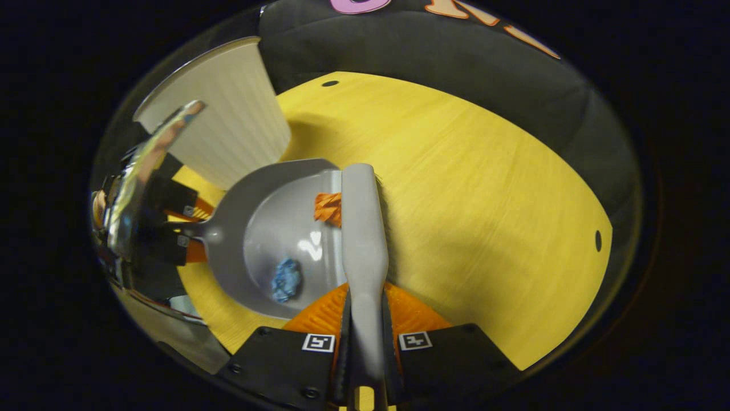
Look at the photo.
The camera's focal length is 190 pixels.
The distance from the camera to the spot at (295, 333) is 7.3 centimeters.
The range from the camera to the spot at (316, 310) is 10.5 centimeters.
From the spot at (316, 310) to the spot at (321, 305) it is 0.6 centimeters.
